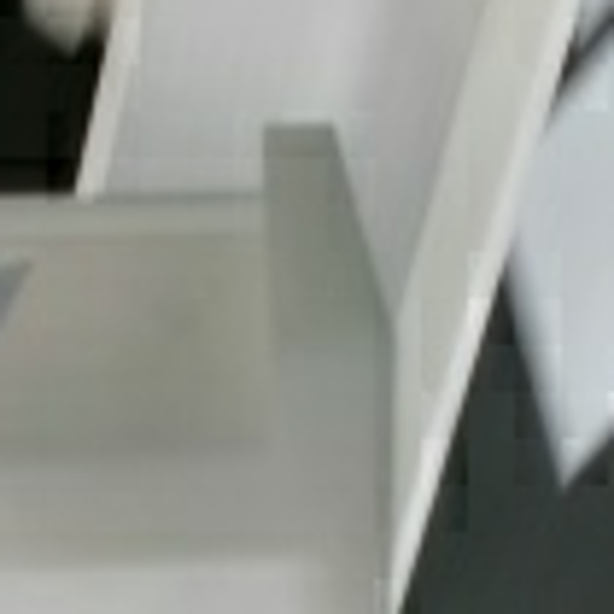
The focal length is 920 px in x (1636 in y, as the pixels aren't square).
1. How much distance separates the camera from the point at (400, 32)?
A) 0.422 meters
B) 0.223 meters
B
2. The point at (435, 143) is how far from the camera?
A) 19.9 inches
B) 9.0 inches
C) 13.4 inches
B
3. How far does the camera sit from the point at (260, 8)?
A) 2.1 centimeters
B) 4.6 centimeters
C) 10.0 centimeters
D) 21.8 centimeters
D
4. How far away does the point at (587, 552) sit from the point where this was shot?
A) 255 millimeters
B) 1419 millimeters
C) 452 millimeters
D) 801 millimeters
A
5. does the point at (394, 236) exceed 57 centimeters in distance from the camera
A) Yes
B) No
B
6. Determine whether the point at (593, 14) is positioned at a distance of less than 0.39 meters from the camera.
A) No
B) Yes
B
